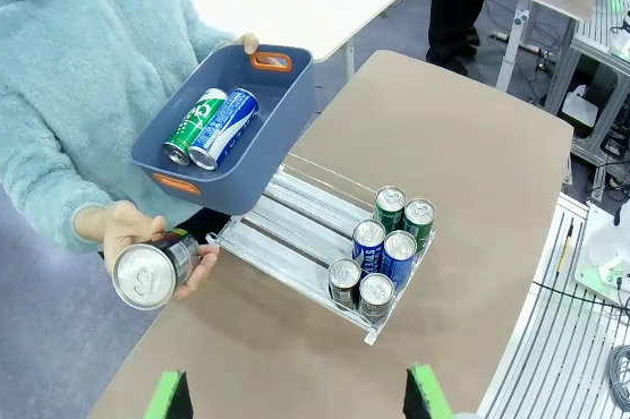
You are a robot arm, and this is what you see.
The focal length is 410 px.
[request] As the camera sees it, on which side, right or left, is the dark can at (343,274) free to be touched without a sideways swipe also catching the green can at (177,146)?
[reply] right
[request] Sliding a ruler held flat across the picture from its top edge downward, which of the dark can at (343,274) or the green can at (177,146) does the ruler reach first?
[reply] the green can
[request] Would tapping the blue can at (214,143) from the right move it closer to the middle of the image?
[reply] no
[request] To set a cup at the far right of the pair in the image, next to which object should it go, the green can at (177,146) or the dark can at (343,274)?
[reply] the dark can
[request] A caption banner slides in from one edge of the photo. From which edge, top or bottom, must it come to cover the dark can at (343,274) before the blue can at (214,143)?
[reply] bottom
